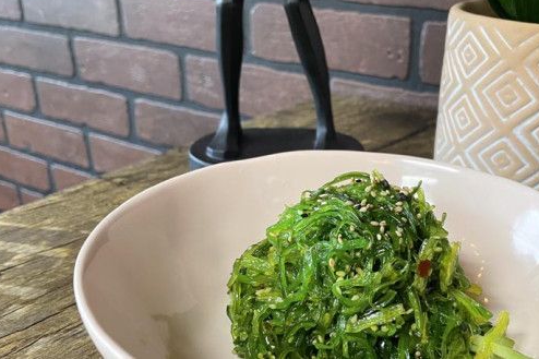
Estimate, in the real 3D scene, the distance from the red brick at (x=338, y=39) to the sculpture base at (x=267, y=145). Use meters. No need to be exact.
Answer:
In the real scene, the red brick at (x=338, y=39) and the sculpture base at (x=267, y=145) are separated by 0.23 m, point to point.
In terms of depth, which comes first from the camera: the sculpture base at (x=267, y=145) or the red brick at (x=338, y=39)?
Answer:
Comparing the sculpture base at (x=267, y=145) and the red brick at (x=338, y=39), the smaller distance from the camera belongs to the sculpture base.
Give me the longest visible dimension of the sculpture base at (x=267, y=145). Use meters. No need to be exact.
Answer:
In the real world, the longest dimension of the sculpture base at (x=267, y=145) is about 0.13 m.
